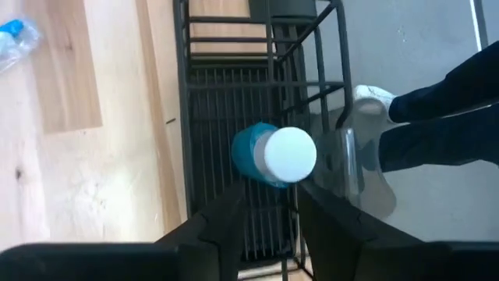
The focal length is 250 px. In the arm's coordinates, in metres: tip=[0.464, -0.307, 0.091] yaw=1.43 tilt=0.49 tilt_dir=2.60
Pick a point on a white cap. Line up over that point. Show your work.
White cap: pixel (290, 151)
Where the gripper would land: (274, 187)
Gap right in the image ~ 0.002 m
Gap up in the image ~ 0.014 m
Image right, in the arm's axes = (cos(yaw), sin(yaw)) = (cos(1.43), sin(1.43)) = (0.140, 0.990)
Image up, in the arm's axes = (-sin(yaw), cos(yaw)) = (-0.990, 0.140)
Move = gap right * image right + gap up * image up = 0.002 * (0.140, 0.990) + 0.014 * (-0.990, 0.140) = (-0.014, 0.004) m
New position = tip + move = (0.464, -0.307) + (-0.014, 0.004) = (0.450, -0.303) m
Length of the move = sqrt((-0.014)**2 + 0.004**2) = 0.015 m
Lined up already (within 0.02 m)? 0.015 < 0.02, so yes
